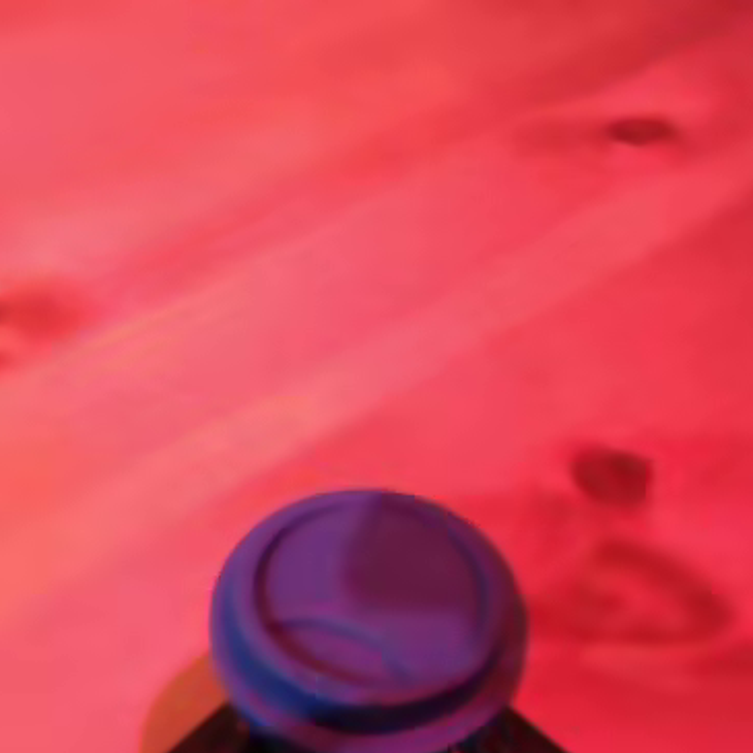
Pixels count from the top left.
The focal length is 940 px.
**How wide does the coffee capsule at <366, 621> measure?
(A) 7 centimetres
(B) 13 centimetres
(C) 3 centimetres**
C

